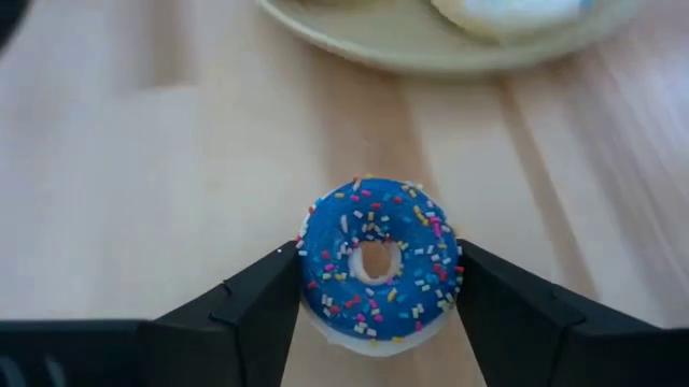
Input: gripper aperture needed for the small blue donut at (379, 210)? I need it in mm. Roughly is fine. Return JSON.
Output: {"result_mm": 42}
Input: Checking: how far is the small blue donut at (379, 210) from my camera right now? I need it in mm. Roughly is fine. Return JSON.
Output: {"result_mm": 96}
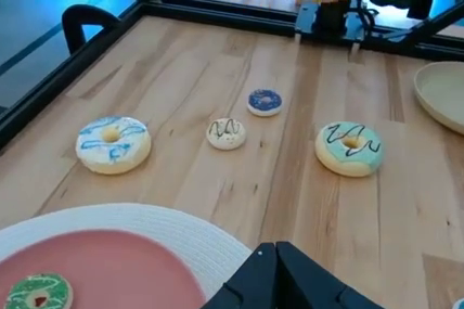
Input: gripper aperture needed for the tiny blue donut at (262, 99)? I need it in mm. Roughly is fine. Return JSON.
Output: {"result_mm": 48}
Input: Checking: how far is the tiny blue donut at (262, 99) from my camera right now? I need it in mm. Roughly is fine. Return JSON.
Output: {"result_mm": 504}
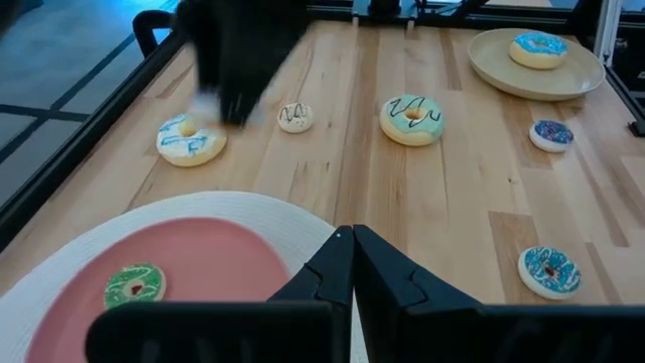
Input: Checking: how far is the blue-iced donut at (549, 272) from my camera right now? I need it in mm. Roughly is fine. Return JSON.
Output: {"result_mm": 290}
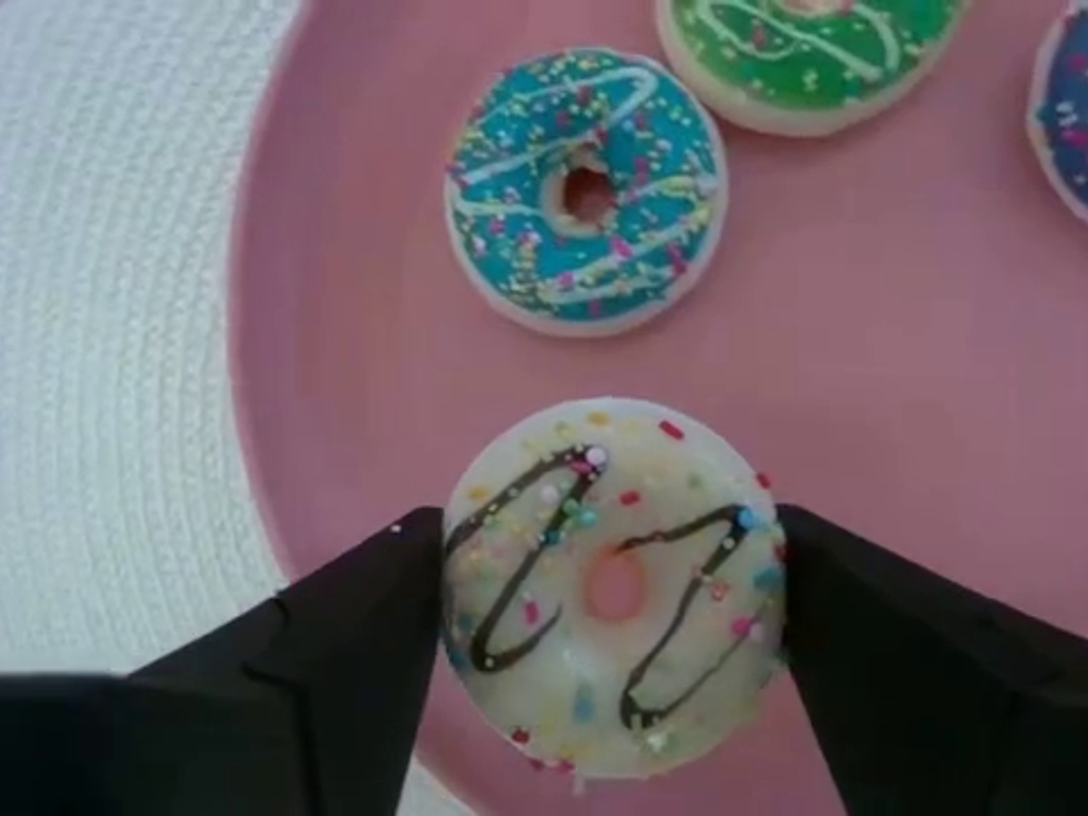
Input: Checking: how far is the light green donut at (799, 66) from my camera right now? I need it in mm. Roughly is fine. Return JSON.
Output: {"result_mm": 114}
